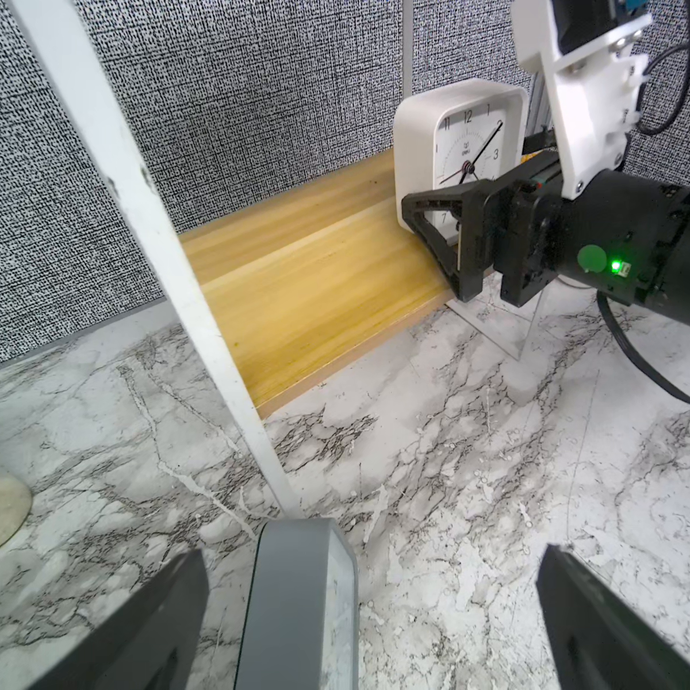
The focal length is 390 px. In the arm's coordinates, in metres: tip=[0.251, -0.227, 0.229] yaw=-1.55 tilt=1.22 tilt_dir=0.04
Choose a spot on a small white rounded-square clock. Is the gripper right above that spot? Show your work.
Small white rounded-square clock: pixel (458, 133)
Spot straight below the gripper: (380, 673)
Gap right in the picture ≈ 0.060 m
Gap up in the picture ≈ 0.231 m
Picture right, in the arm's axes = (cos(yaw), sin(yaw)) = (cos(-1.55), sin(-1.55)) = (0.021, -1.000)
Picture up, in the arm's axes = (-sin(yaw), cos(yaw)) = (1.000, 0.021)
Move = gap right × picture right + gap up × picture up = 0.060 × (0.021, -1.000) + 0.231 × (1.000, 0.021) = (0.232, -0.055) m
New position = tip + move = (0.251, -0.227) + (0.232, -0.055) = (0.483, -0.282) m
Length of the move = √(0.232² + (-0.055)²) = 0.238 m
Lined up (within 0.02 m)? 0.238 ≥ 0.02, so no
